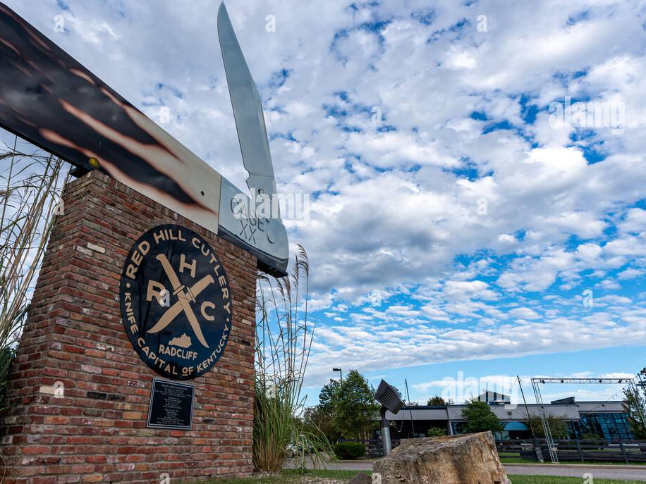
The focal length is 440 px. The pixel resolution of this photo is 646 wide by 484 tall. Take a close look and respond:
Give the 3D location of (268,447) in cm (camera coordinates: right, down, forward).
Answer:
(-83, 300, 632)

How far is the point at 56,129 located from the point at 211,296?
9.07ft

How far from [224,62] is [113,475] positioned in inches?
261

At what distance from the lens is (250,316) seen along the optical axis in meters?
6.54

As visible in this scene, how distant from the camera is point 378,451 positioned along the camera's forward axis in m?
20.3

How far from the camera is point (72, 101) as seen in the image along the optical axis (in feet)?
14.3

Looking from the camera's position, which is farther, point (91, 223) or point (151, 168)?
point (151, 168)

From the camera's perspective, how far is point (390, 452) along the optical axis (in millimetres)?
4271

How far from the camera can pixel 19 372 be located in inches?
142

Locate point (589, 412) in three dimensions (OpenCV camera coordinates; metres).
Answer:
(24.59, 16.02, 44.28)

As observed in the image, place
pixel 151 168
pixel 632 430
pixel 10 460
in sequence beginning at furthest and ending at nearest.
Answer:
pixel 632 430 > pixel 151 168 > pixel 10 460

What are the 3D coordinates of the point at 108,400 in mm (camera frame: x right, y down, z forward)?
(-2096, 1549, 4024)

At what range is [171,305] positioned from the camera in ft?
16.5

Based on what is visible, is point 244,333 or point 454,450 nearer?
point 454,450

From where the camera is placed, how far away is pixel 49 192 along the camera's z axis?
3715 millimetres

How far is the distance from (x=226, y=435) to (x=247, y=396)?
0.65m

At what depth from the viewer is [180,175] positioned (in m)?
5.63

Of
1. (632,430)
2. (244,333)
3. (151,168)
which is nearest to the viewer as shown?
(151,168)

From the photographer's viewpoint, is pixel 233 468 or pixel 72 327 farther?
pixel 233 468

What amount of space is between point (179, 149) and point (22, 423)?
3702 mm

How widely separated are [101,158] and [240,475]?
4.36m

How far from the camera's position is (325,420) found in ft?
75.1

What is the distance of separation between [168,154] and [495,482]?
16.2 ft
